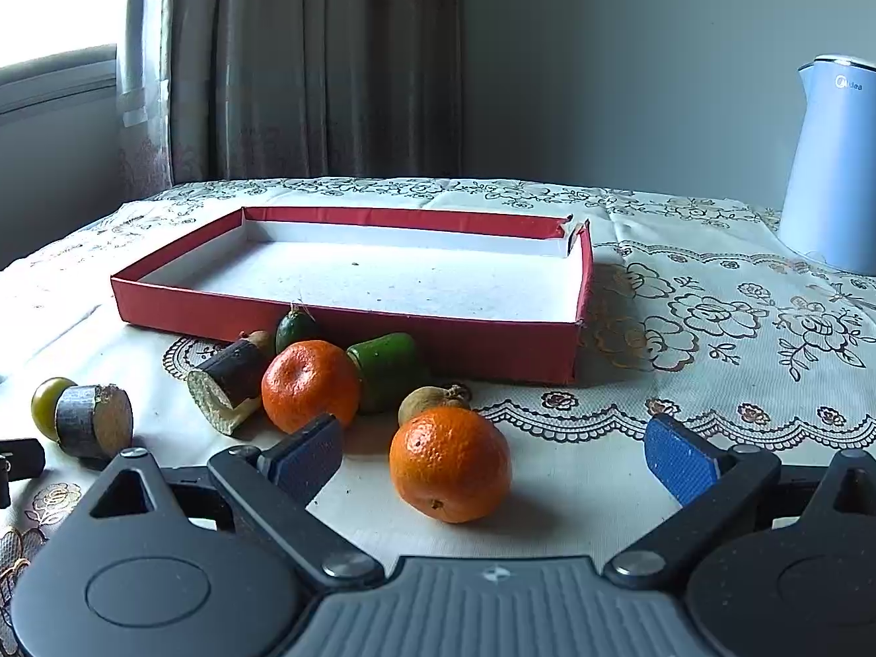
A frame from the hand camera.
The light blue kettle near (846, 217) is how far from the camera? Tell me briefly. The camera is separated from the light blue kettle near (846, 217) by 414 mm.
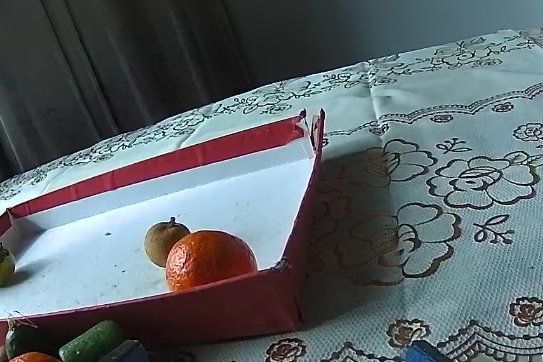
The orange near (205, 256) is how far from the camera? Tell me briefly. The camera is separated from the orange near (205, 256) by 206 mm.
